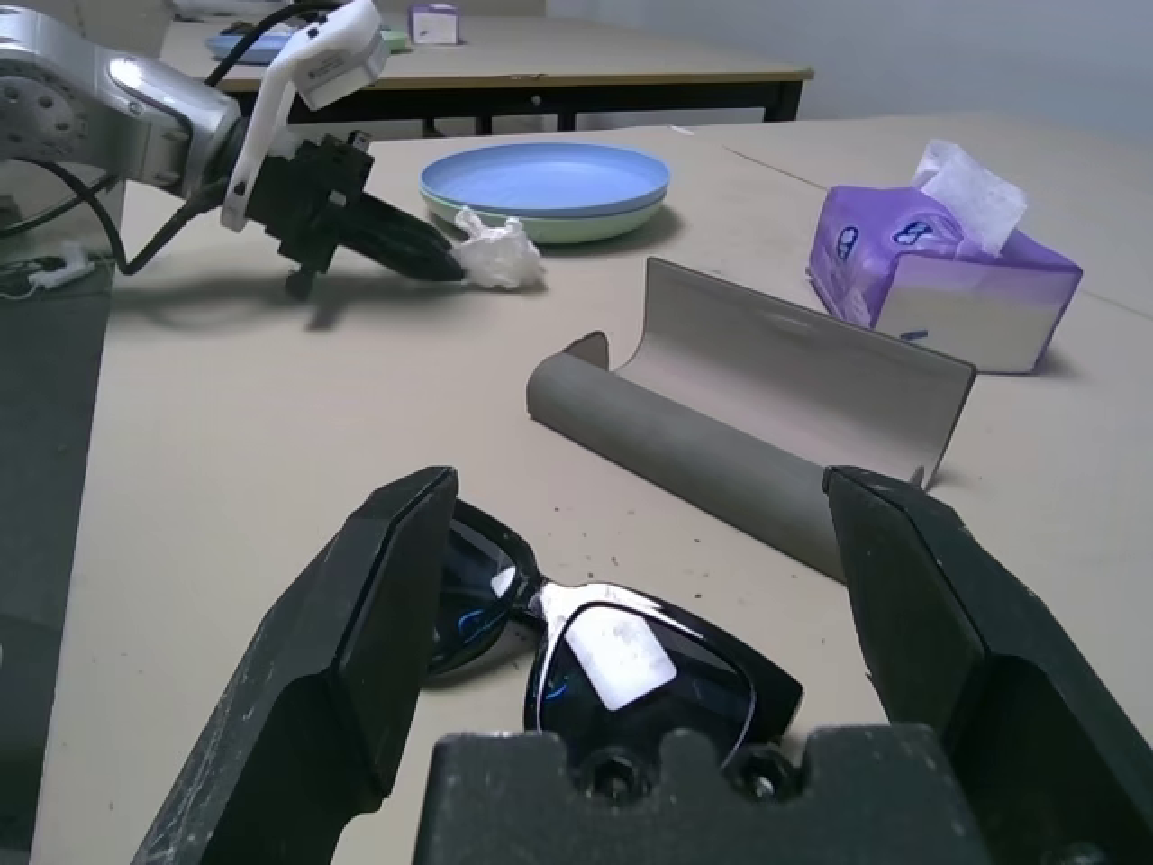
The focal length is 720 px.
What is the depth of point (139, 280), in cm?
40.0
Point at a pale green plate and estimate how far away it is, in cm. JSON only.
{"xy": [586, 229], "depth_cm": 48.0}
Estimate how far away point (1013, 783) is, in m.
0.076
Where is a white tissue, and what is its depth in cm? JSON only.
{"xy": [982, 199], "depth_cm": 35.2}
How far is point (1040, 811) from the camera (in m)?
0.071
